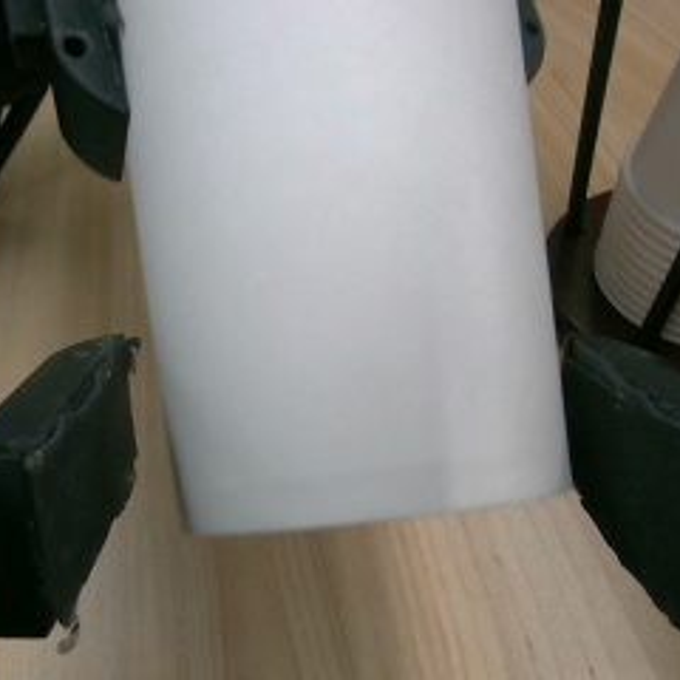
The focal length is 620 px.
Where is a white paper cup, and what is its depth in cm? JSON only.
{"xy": [332, 165], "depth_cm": 9.1}
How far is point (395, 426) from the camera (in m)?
0.09
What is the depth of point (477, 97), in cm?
9.4
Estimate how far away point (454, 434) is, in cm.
9.2
